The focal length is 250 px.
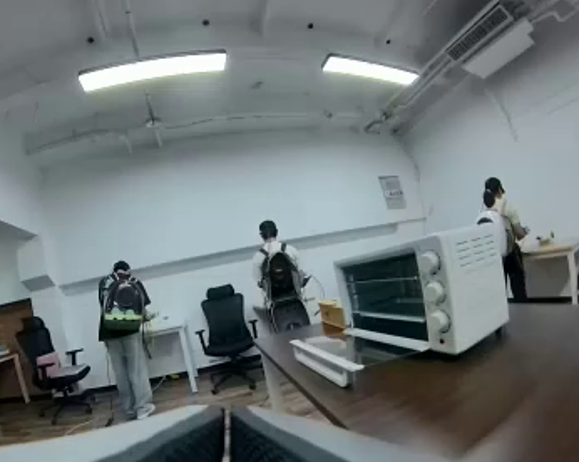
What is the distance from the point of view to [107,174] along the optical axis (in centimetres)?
271.5

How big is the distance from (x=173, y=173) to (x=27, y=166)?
1871 mm

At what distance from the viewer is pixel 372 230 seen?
3846 millimetres

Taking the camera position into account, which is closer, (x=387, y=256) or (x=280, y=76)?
(x=387, y=256)

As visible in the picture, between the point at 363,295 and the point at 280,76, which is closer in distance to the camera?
the point at 363,295

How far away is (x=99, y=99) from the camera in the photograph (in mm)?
2198

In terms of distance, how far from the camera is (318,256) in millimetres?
3442

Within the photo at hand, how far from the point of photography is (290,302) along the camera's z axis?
213.9 cm

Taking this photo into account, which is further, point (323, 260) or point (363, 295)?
point (323, 260)

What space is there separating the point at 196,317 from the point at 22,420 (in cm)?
249.0

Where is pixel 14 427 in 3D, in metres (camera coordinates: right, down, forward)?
(-2.777, 1.949, 1.098)

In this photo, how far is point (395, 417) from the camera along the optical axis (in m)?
0.331

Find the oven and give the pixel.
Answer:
(420, 292)

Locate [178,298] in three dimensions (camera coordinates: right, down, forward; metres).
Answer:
(-1.312, 0.788, 2.722)

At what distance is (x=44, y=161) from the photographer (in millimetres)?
2340

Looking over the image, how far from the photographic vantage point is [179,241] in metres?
2.848

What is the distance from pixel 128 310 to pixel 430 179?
4640 millimetres

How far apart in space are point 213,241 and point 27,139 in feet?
8.883
